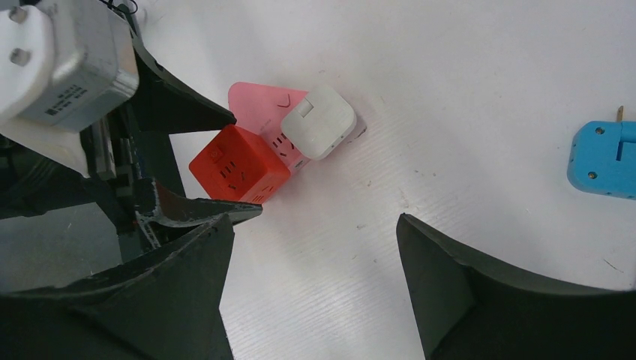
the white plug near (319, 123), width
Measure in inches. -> 2.4 in wide.
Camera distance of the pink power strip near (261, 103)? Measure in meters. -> Looks like 0.343 m.
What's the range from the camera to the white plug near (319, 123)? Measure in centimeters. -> Its depth is about 29.7 cm.
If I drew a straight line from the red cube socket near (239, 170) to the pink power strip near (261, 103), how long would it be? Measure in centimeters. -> About 10.0 cm.
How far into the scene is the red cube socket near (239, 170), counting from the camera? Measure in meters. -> That's 0.276 m.
